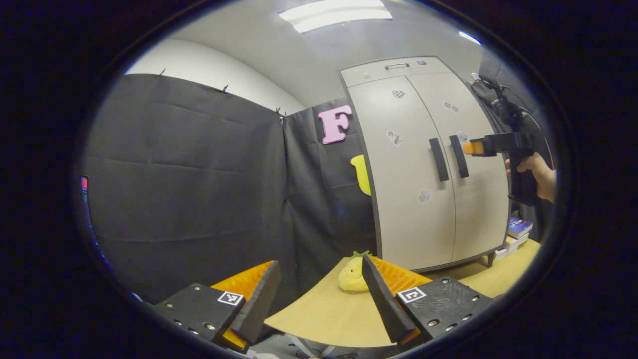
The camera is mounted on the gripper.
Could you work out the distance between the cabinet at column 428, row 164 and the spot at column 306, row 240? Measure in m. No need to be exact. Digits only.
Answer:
1.03
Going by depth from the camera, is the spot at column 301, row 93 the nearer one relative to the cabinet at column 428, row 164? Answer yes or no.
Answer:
No.
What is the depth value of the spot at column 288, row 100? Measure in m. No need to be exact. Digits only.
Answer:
2.13
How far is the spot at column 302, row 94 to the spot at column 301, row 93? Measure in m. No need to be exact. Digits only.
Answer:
0.04
